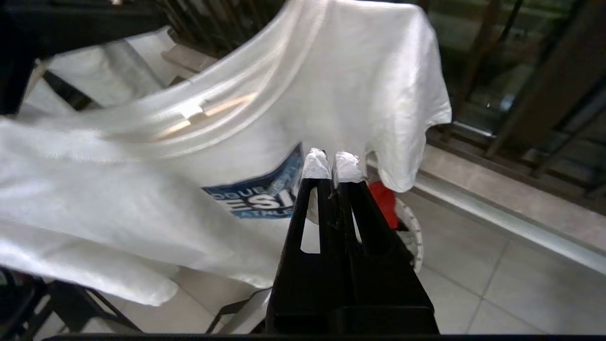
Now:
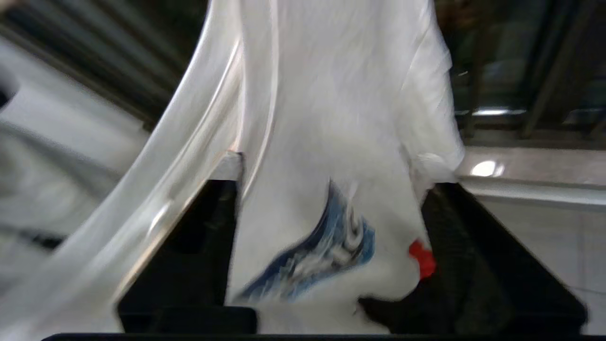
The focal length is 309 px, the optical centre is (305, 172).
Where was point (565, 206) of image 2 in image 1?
[500, 231]
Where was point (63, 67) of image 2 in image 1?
out of view
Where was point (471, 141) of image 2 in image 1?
[445, 146]
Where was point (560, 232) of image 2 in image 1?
[486, 249]
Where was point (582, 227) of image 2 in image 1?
[504, 251]
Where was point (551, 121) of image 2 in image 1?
[512, 152]
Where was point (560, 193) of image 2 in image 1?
[499, 218]
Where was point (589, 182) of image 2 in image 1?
[519, 211]
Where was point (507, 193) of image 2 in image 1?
[459, 204]
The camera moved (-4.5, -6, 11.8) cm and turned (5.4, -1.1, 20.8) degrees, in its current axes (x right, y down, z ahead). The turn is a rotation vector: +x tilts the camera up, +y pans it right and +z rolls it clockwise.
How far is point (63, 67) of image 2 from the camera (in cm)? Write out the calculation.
Match in image 1: out of view, so can't triangulate
Depth by eye ~ 112.3 cm
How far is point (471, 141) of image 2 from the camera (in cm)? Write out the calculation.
Match in image 1: (445, 146)
Lens distortion: small
Without the rotation = (445, 146) rotated by (-5.4, 1.1, -20.8) degrees = (437, 126)
Parallax in x = 437 - 471 = -34 px
Pixels from centre = 437 - 305 = 132 px
Depth = (focal length * move right - pixels from centre * move ahead) / parallax = (309 * (-4.5) - 132 * 11.8) / (-34) = (-1390.5 - 1557.6) / (-34) = -2948.1 / (-34) = 86.7 cm
